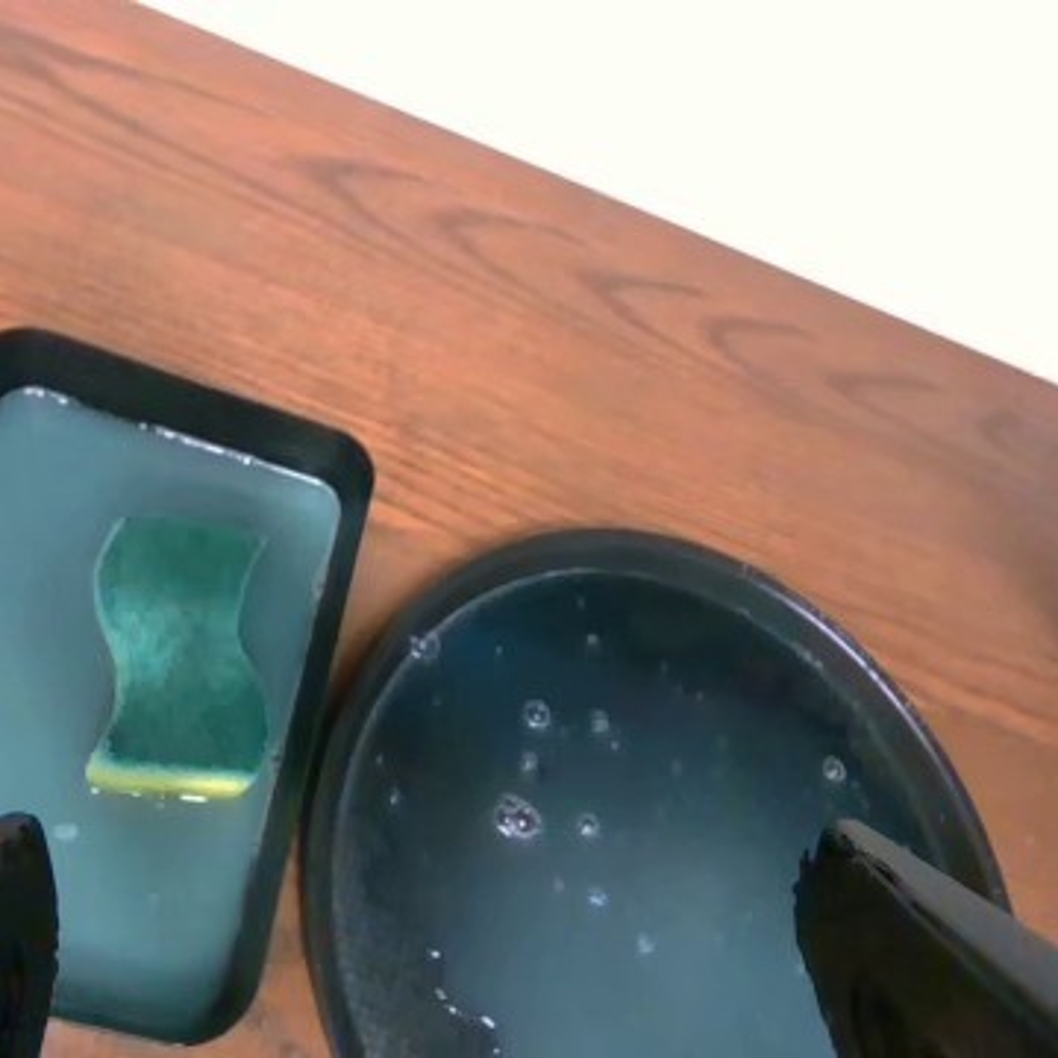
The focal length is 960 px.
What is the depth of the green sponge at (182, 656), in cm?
41.5
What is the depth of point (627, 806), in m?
0.455
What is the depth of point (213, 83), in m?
0.622
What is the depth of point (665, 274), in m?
0.677
